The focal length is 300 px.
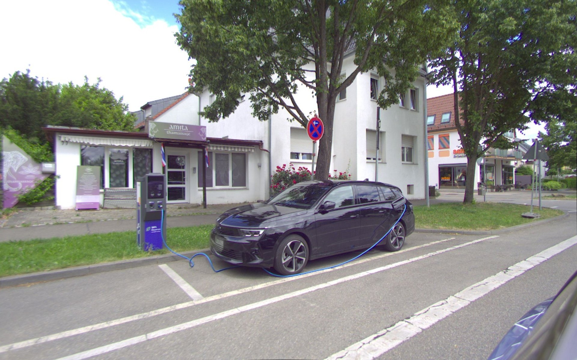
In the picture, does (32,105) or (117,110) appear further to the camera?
(117,110)

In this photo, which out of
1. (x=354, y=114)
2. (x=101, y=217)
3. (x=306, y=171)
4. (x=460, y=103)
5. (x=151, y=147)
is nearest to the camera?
(x=101, y=217)

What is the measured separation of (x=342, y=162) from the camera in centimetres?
1616

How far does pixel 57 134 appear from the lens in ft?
33.0

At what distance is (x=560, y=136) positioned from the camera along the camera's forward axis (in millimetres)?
31667

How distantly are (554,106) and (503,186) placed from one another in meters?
22.8

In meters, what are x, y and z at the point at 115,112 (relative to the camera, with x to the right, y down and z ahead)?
(-11.06, -4.04, 19.46)

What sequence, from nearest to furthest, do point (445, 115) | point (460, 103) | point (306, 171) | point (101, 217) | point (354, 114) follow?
point (101, 217) → point (306, 171) → point (354, 114) → point (460, 103) → point (445, 115)

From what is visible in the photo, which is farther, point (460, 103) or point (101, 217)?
point (460, 103)

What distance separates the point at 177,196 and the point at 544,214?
1452 cm

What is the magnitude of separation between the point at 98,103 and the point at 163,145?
1121cm

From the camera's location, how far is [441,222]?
911 cm

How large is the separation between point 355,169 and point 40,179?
12914 mm

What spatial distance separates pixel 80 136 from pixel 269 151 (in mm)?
7351

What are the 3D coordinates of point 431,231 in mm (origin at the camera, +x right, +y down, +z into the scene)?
(4115, 1475, 8379)

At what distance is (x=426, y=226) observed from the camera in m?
8.66

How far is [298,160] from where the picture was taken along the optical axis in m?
15.4

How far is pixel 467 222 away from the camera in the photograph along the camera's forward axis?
362 inches

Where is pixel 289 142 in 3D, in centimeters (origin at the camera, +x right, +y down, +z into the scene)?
(24, -163, 1481)

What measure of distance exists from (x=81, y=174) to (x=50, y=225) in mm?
2984

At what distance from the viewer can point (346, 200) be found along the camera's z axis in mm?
6182

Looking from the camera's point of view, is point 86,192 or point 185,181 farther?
point 185,181

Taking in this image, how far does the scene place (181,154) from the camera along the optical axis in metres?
12.5
